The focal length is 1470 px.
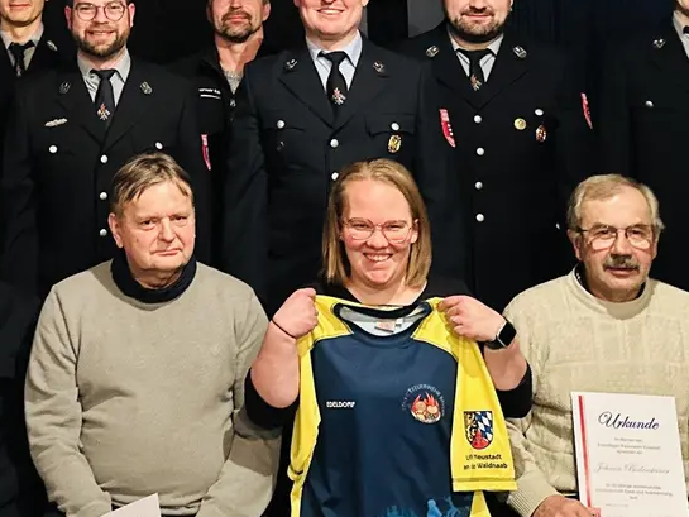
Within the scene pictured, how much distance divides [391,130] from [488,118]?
35cm

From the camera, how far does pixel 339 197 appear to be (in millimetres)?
3053

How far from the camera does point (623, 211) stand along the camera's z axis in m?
3.26

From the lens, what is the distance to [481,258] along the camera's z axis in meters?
4.15

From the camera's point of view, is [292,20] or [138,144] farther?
[292,20]

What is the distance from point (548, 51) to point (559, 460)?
1318 millimetres

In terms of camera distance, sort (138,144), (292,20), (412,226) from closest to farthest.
(412,226) < (138,144) < (292,20)

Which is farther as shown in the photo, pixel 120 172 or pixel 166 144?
pixel 166 144

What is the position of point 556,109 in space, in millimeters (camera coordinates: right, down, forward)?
(558, -402, 4057)

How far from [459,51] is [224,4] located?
68cm

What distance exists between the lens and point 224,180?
12.9 ft

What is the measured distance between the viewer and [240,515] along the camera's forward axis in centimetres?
313

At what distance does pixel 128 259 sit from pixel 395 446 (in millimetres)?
692

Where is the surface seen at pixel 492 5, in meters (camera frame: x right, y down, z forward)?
(0.39, -0.67, 4.00)

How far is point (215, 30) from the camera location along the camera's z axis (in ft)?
14.0

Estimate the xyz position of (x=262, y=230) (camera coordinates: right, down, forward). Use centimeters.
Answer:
(-21, -7, 383)

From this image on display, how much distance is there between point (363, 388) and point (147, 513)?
504 millimetres

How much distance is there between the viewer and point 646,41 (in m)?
4.19

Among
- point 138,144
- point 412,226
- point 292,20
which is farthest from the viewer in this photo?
point 292,20

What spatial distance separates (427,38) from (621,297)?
117 cm

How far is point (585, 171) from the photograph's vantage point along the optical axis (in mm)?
4121

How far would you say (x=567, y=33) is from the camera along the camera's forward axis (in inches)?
229

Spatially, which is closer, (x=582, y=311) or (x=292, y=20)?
(x=582, y=311)
